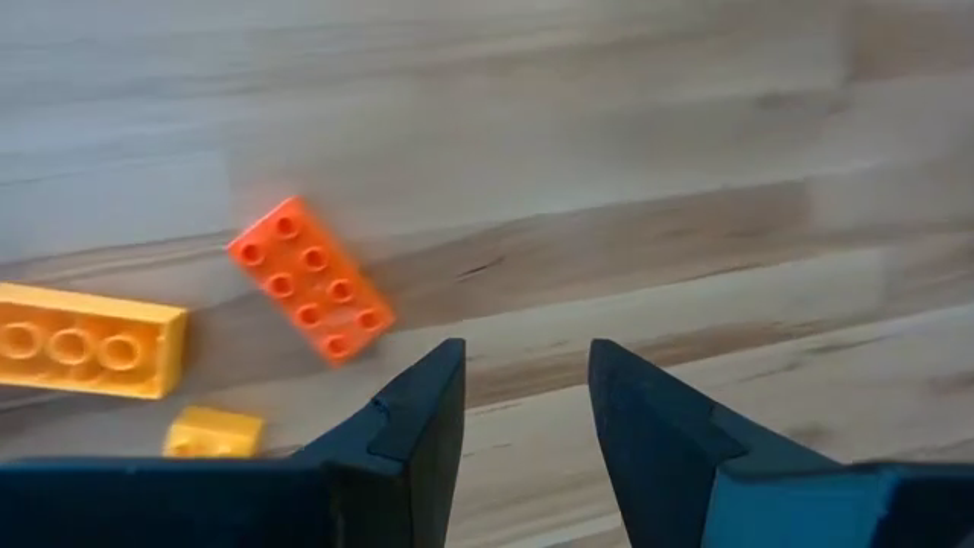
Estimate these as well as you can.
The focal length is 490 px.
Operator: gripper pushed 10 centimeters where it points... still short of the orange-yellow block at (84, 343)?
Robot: no
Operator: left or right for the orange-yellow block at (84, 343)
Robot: left
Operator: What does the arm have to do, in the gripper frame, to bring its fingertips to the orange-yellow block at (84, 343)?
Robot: 15.8 centimeters to the left; 2.7 centimeters down; 6.2 centimeters forward
